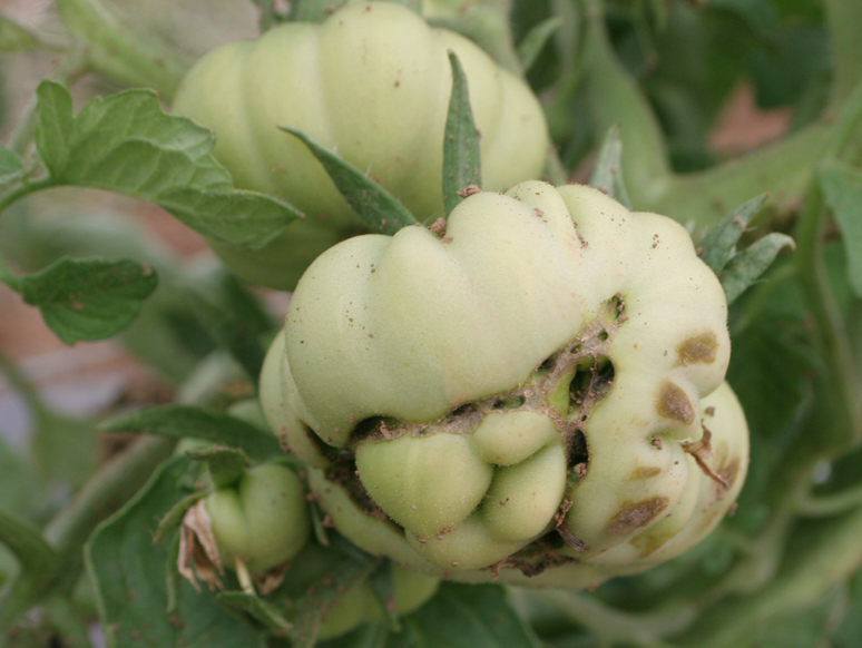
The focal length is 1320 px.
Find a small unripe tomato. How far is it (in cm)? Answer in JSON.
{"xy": [260, 518], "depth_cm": 26.9}
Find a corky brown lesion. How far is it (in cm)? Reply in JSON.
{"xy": [636, 516], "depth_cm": 23.2}
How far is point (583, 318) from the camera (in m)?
0.228
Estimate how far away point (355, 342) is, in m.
0.228
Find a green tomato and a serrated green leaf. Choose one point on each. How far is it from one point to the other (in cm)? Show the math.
Green tomato: pixel (519, 385), depth ≈ 22.6 cm
Serrated green leaf: pixel (152, 164), depth ≈ 27.3 cm
Gap in the image plane ≈ 8.5 cm
Depth gap = 27.3 - 22.6 = 4.7 cm
Distance = sqrt(gap in the image plane^2 + depth gap^2) = sqrt(8.5^2 + 4.7^2) = 9.7 cm
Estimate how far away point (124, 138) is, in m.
0.270
